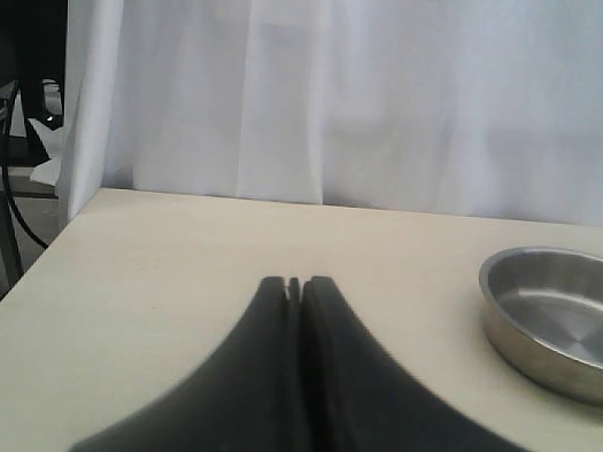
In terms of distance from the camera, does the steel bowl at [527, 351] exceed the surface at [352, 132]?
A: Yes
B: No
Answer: B
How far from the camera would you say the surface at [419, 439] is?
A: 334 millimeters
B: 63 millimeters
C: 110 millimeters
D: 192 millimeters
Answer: B
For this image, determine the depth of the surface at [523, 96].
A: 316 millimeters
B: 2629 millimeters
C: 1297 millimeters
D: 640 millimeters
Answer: D
